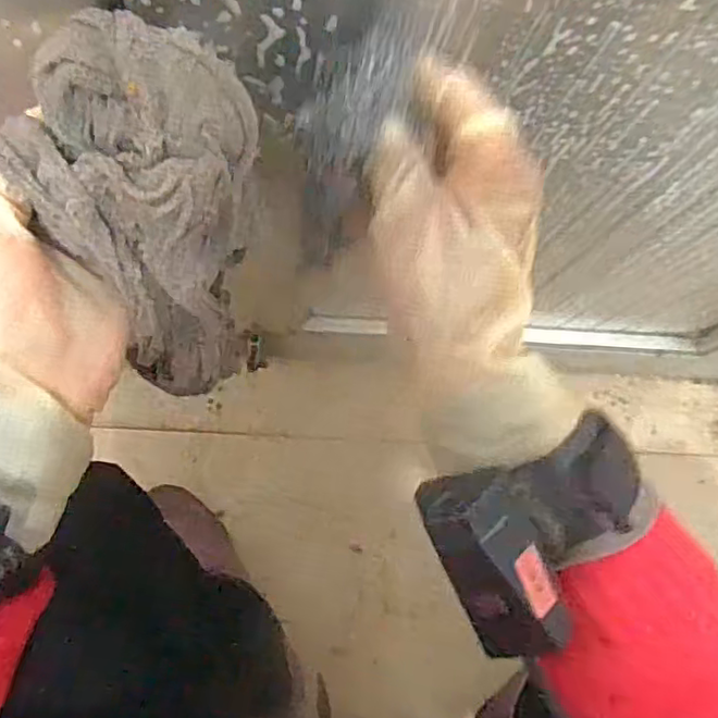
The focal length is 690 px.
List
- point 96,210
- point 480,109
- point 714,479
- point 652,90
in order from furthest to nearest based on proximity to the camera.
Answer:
point 714,479 → point 652,90 → point 480,109 → point 96,210

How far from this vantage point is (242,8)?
239mm

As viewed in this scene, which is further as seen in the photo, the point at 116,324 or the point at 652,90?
the point at 652,90

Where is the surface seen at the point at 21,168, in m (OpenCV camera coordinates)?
(-0.116, -0.065, 0.224)

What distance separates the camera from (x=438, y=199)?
0.248 meters

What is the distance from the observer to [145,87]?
22.3 cm

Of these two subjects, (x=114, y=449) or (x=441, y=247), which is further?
(x=114, y=449)

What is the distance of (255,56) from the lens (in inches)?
10.33

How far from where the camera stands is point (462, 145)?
0.257m

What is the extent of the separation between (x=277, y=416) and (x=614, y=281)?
0.348 meters

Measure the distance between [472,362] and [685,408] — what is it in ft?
2.023

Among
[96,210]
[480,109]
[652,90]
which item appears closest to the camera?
[96,210]

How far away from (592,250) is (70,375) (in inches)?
14.73

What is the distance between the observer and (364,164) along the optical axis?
0.260 metres

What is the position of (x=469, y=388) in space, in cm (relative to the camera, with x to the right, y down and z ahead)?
(3.9, 1.2, 26.1)

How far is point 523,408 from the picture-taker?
0.261 metres

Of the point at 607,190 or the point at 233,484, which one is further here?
the point at 233,484

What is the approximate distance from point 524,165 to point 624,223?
8.78 inches

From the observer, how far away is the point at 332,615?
0.665 meters

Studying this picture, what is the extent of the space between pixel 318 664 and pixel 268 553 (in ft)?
0.375

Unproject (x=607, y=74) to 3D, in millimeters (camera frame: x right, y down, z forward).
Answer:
(102, -119, 311)

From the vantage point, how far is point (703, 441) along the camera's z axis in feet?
2.573

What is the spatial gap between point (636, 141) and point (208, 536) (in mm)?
472
